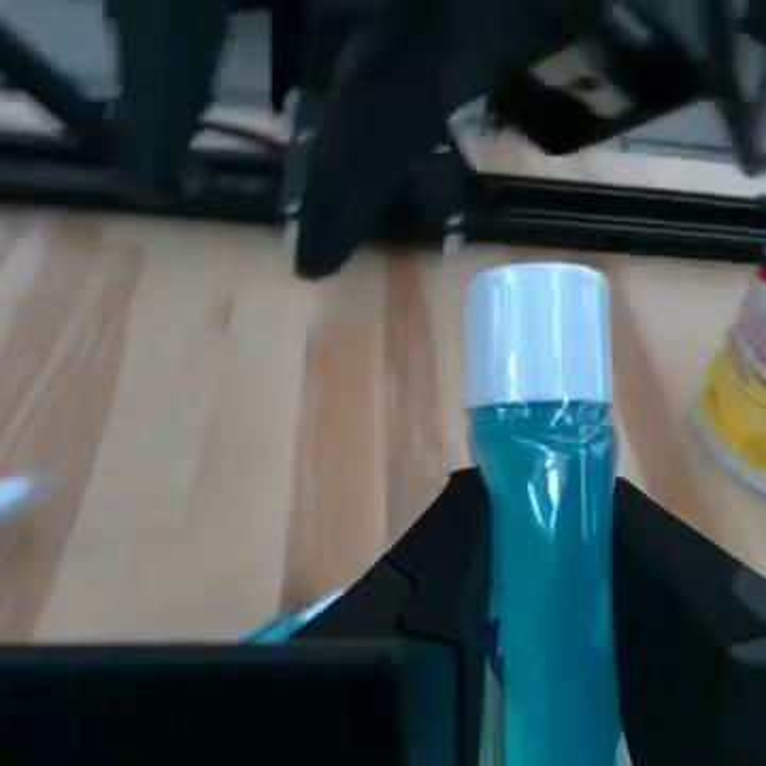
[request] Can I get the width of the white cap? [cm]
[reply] ~2.1 cm
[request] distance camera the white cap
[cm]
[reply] ~9.4 cm
